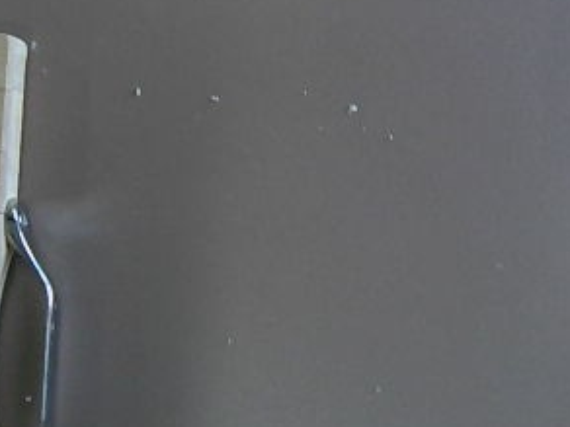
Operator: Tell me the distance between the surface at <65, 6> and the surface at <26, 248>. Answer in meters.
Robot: 0.092 meters
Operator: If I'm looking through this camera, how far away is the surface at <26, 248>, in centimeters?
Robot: 33.6 centimeters
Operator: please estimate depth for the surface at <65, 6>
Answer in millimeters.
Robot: 342 millimeters
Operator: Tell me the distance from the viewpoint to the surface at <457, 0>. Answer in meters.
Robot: 0.332 meters
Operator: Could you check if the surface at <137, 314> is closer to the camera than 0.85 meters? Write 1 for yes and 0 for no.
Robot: 1
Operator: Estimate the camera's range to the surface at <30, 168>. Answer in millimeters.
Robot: 345 millimeters
